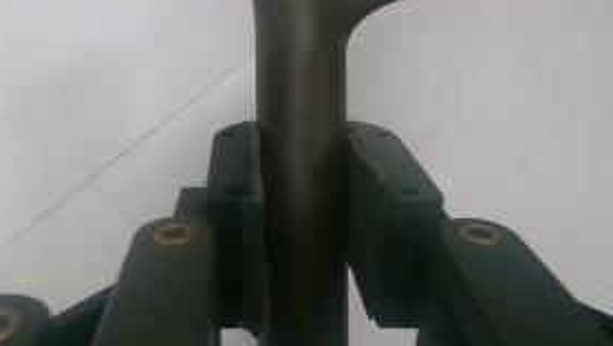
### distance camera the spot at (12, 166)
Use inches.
Around 7.0 inches.

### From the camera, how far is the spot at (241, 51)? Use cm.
Around 21.9 centimetres.

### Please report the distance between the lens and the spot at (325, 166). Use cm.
Around 9.2 centimetres.

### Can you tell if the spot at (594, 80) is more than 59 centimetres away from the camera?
No.

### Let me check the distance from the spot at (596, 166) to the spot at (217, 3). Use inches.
Around 7.4 inches.

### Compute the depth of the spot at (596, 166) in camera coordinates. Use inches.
Around 8.9 inches.

